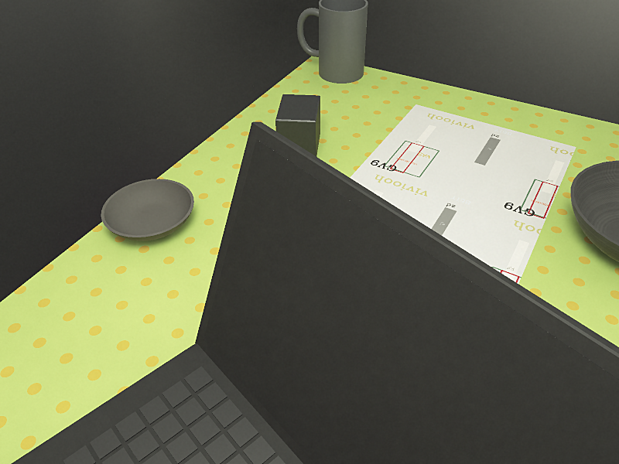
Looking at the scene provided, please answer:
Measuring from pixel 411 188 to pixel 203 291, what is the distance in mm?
259

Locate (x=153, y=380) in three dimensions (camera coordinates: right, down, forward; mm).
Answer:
(-119, 113, 408)

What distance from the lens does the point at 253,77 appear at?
283.8 cm

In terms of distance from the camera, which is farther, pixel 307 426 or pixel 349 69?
pixel 349 69

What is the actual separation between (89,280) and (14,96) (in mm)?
2677

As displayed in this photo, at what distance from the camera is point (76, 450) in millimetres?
368

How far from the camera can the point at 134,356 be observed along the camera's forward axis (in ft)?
1.437

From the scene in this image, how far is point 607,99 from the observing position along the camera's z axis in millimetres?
2619

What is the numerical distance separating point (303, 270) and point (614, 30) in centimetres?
365.4

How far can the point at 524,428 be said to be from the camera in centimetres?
24.7

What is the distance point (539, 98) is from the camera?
2633mm

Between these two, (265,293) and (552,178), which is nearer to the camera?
(265,293)

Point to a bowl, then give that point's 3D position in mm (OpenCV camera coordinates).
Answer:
(148, 209), at (-172, -24, 570)

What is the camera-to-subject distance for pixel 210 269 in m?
0.509

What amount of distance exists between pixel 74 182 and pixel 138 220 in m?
1.812

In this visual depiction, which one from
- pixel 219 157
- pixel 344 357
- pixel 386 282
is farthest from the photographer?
pixel 219 157

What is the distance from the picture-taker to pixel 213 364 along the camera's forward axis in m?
0.418

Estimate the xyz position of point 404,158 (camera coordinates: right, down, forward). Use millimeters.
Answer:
(114, -88, 639)
